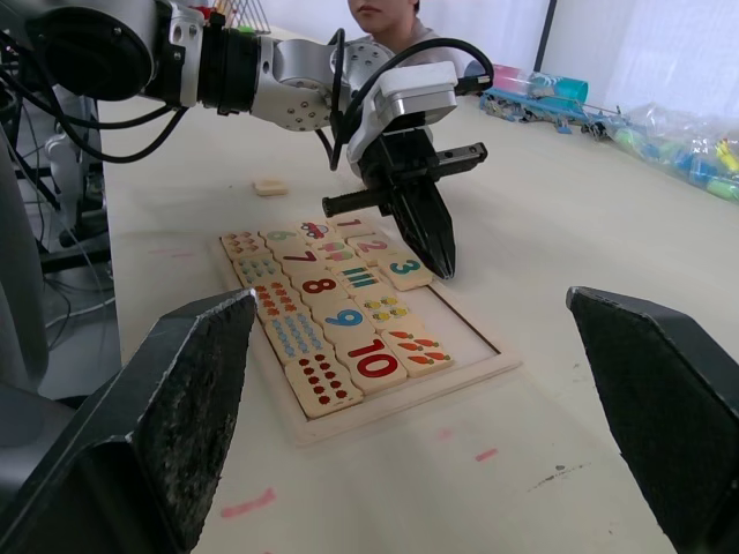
the tile near x=319, y=380 width ... 2.9 cm
